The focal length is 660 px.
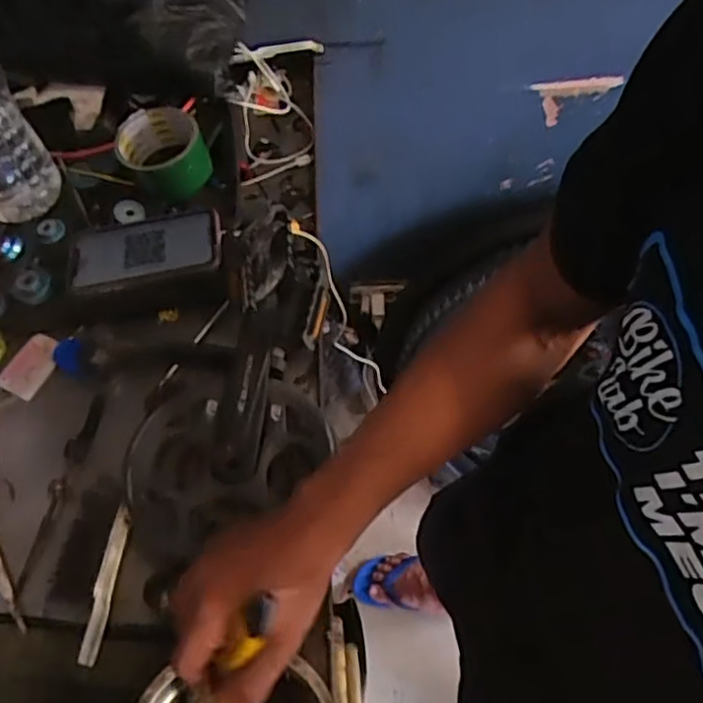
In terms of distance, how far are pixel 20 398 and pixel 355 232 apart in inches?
26.02

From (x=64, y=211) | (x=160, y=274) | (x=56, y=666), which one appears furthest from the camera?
(x=64, y=211)

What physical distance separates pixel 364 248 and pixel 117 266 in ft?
2.013

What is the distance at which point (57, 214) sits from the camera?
2.308 ft

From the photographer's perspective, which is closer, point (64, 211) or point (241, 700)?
point (241, 700)

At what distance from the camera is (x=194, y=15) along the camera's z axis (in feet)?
2.366

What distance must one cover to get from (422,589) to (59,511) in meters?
0.885

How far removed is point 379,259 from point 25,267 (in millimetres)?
689

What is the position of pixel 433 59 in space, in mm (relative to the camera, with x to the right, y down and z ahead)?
(116, -413, 935)

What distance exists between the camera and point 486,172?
3.613ft

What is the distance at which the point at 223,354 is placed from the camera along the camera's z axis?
622 mm

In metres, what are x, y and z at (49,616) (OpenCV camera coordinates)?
(-0.248, 0.218, 0.543)

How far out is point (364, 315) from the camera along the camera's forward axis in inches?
54.14

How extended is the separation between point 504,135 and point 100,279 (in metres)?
0.685

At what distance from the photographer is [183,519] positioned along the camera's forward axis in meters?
0.541

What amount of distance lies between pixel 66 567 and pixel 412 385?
0.329 metres

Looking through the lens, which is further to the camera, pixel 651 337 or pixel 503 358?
pixel 503 358

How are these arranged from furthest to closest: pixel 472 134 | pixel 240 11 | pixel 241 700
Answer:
pixel 472 134 > pixel 240 11 > pixel 241 700

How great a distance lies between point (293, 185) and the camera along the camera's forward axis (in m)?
0.788

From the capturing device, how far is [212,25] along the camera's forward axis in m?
0.733

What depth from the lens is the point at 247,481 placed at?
55.9 cm

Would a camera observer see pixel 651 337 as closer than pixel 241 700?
Yes

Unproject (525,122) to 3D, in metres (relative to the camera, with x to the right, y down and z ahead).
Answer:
(0.270, -0.355, 1.027)
